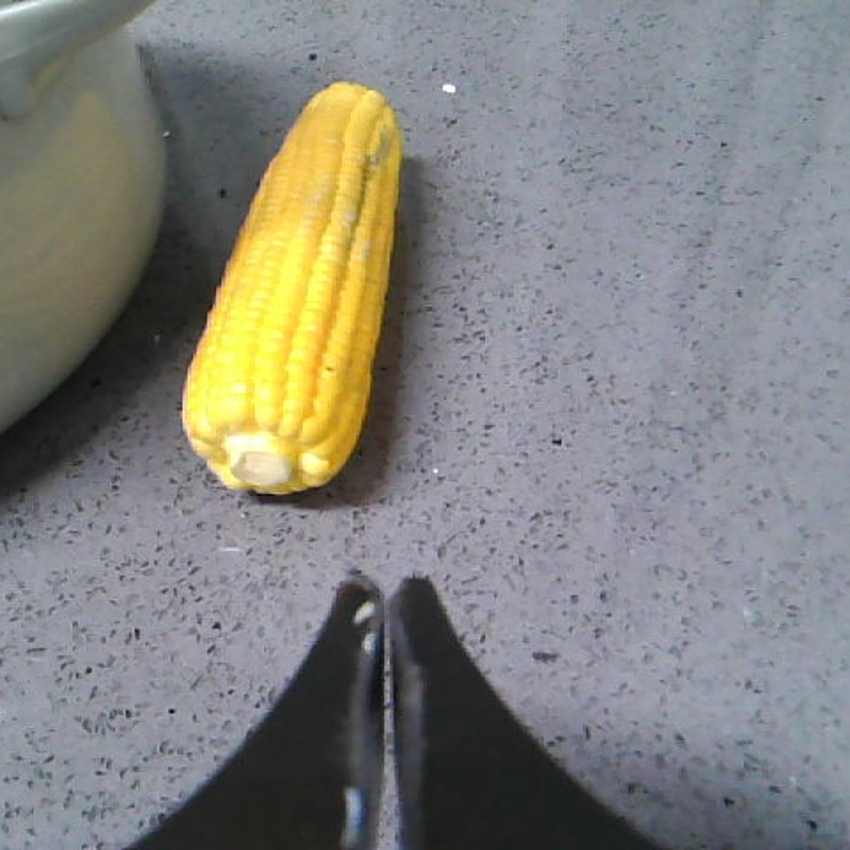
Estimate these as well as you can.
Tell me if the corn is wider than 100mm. No.
